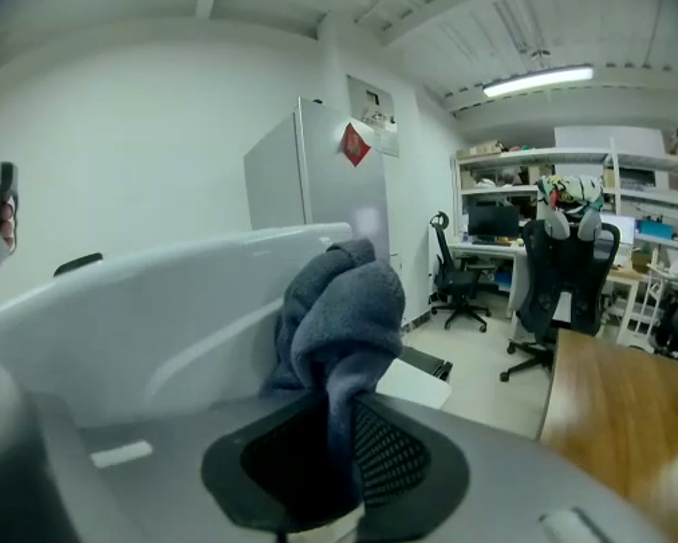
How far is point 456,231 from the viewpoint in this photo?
2.523 meters

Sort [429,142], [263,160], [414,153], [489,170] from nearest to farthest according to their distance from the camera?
[263,160] → [414,153] → [429,142] → [489,170]

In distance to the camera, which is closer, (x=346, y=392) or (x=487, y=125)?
(x=346, y=392)

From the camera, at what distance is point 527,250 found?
872mm

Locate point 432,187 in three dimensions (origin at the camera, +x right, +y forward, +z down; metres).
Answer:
(1.064, 2.145, -0.992)

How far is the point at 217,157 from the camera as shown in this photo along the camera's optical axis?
100.3 centimetres

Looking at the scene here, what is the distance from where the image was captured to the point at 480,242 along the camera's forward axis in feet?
7.074

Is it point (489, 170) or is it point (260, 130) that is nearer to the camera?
point (260, 130)

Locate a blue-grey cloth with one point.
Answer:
(339, 313)

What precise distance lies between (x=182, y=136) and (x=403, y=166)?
1.564m

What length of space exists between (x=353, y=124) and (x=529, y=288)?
1302mm

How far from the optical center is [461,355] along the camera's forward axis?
1370 millimetres

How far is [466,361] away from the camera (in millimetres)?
1299

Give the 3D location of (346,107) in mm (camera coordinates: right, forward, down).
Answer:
(43, 1187, -1113)

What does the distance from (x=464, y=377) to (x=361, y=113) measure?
1994mm

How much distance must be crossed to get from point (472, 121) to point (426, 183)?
77.40 inches

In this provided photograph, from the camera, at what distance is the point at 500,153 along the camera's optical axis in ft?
6.183

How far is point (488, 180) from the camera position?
217.1cm
